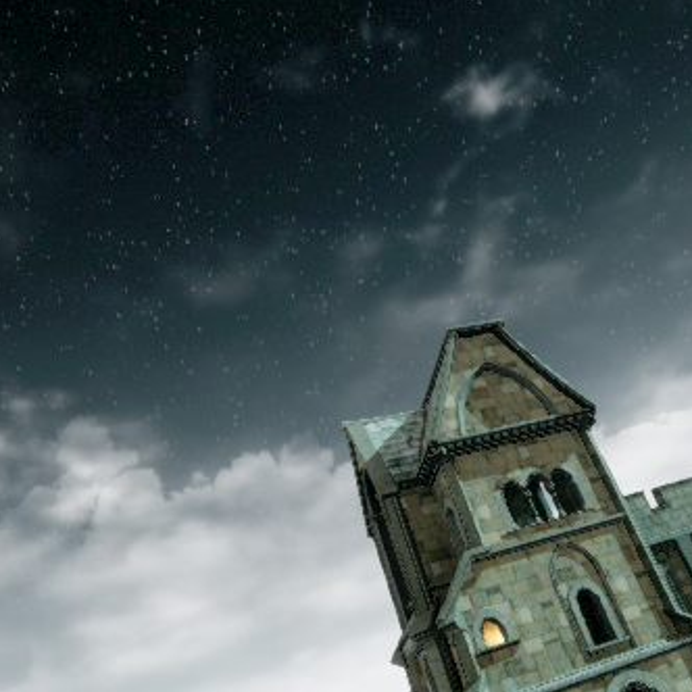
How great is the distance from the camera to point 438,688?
20.5 meters

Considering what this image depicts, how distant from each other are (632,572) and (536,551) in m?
3.39

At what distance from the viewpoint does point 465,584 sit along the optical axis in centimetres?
2038

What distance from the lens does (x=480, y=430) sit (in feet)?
78.2

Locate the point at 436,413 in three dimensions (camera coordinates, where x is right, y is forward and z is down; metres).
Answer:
(3.34, 23.33, 2.55)

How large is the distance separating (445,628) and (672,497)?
1208 cm

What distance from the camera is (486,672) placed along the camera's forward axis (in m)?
18.8

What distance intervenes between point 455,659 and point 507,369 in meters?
10.8

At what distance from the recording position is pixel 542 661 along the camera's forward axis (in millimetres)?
19035

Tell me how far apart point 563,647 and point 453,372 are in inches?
412

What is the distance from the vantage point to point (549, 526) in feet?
71.4

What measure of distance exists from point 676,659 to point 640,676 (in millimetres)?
1429

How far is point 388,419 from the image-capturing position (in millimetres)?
28601

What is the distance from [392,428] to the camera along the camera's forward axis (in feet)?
92.0

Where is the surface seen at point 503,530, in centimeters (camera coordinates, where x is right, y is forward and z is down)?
(543, 2158, 636)

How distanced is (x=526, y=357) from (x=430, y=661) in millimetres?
11704

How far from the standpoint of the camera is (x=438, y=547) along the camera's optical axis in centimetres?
2357

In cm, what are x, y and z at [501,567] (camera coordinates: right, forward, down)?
(519, 2078, 740)
